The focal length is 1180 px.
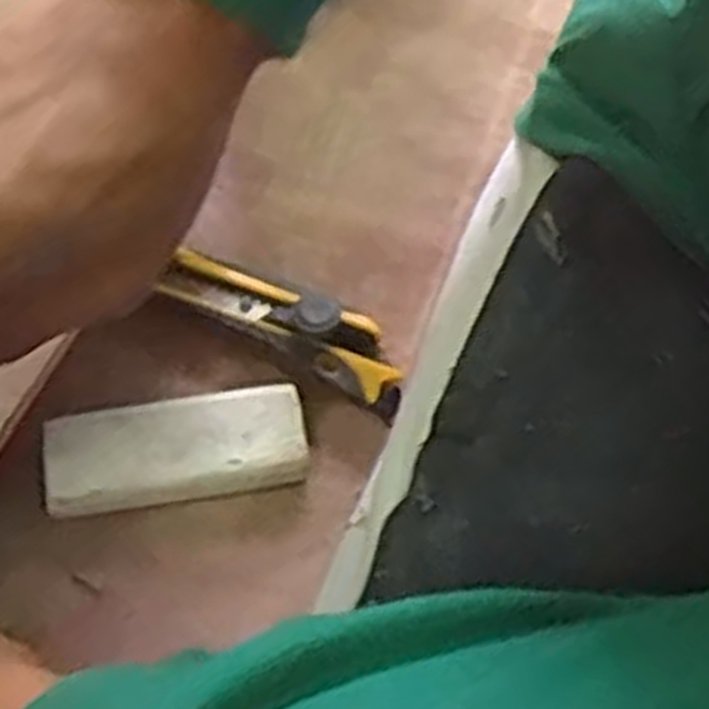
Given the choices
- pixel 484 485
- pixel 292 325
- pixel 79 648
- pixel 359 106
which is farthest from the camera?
pixel 359 106

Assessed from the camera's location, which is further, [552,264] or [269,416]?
[269,416]

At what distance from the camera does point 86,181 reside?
32.9 cm

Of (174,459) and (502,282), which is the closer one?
(502,282)

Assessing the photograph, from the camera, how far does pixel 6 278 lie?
0.328 m

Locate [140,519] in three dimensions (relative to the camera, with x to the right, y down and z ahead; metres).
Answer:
(-0.086, 0.066, 0.470)

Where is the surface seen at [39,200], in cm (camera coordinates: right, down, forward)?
(-8.7, -4.3, 32.5)

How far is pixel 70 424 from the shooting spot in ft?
1.559

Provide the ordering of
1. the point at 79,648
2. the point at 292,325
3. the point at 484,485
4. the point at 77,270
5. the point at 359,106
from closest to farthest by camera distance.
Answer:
the point at 484,485, the point at 77,270, the point at 79,648, the point at 292,325, the point at 359,106

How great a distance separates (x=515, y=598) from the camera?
0.839 ft

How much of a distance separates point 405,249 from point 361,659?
12.21 inches

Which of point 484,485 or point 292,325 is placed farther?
point 292,325

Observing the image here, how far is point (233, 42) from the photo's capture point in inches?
14.14

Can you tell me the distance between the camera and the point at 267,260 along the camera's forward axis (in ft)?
1.749

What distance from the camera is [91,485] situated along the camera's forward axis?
1.509ft

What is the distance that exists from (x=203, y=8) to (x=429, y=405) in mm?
137

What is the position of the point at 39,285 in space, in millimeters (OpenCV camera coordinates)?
(-90, -20, 335)

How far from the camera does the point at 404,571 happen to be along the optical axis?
30.4cm

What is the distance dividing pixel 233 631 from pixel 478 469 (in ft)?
0.592

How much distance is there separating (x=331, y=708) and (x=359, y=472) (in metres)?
0.244

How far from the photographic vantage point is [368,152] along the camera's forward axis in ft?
1.863

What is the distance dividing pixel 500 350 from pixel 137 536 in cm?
20.5

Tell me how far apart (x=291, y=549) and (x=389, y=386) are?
77mm
